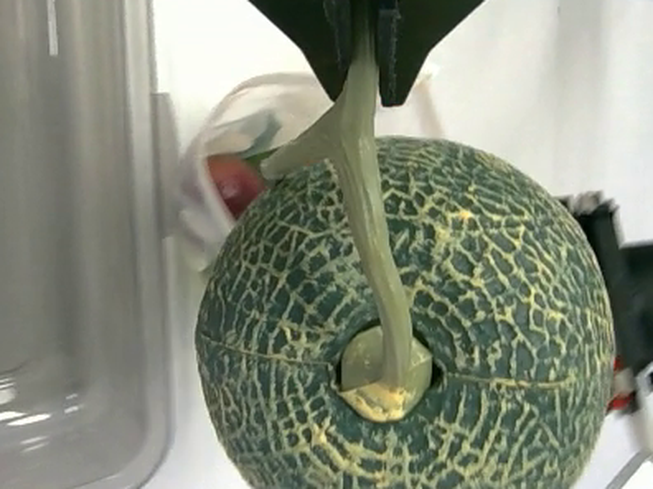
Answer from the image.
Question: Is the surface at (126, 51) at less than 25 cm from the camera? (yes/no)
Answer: no

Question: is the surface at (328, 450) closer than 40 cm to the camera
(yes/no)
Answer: yes

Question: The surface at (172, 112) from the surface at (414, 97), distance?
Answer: roughly 24.3 cm

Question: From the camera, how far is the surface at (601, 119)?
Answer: roughly 73.8 cm

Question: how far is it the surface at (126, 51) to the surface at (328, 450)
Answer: roughly 31.2 cm

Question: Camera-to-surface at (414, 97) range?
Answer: roughly 59.7 cm

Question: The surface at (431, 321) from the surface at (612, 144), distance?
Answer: roughly 68.8 cm

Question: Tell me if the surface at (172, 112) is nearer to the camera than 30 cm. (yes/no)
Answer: no

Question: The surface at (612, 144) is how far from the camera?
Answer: roughly 75.4 cm

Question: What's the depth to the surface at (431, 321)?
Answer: roughly 16.1 cm

